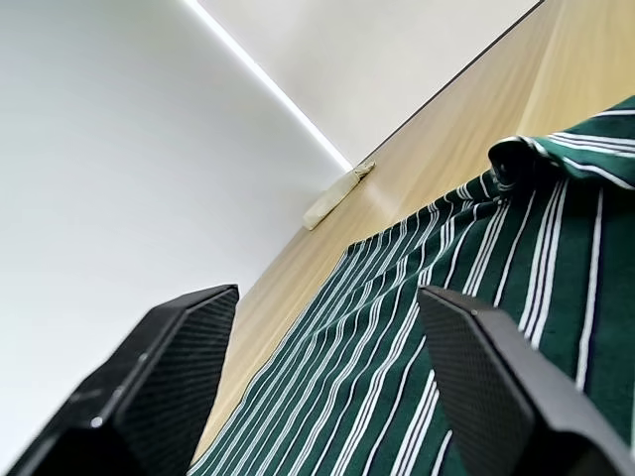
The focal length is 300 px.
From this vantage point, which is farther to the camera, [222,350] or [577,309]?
[577,309]

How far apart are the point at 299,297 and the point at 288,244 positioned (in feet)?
1.238

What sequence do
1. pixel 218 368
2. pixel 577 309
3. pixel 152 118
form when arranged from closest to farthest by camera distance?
1. pixel 218 368
2. pixel 577 309
3. pixel 152 118

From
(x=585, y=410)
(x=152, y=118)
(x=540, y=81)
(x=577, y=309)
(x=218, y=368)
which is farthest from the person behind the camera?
(x=152, y=118)

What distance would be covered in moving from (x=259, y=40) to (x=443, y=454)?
1.008 m

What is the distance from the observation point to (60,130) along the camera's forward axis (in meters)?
0.622

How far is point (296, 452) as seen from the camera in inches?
8.66

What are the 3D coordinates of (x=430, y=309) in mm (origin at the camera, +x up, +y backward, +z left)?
(-16, -90, -33)

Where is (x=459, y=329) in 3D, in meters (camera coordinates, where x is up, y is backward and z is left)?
(-0.017, -0.072, -0.033)

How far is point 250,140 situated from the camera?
846 mm

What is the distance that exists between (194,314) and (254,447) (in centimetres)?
26.2

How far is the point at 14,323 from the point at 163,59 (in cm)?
69.1

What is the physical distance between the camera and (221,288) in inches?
3.57

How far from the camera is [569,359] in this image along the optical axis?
0.382 feet

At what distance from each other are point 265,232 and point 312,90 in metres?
0.433

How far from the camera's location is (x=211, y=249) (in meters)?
0.737

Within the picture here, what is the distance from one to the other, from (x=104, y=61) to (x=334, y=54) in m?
0.551

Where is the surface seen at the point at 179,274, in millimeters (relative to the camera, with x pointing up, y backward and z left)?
(-39, -687, 325)

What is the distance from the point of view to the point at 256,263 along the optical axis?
786 millimetres

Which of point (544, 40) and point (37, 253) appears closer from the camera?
point (544, 40)

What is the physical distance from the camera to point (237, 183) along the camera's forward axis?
0.802 metres

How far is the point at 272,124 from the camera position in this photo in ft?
2.931

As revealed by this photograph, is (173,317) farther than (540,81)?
No
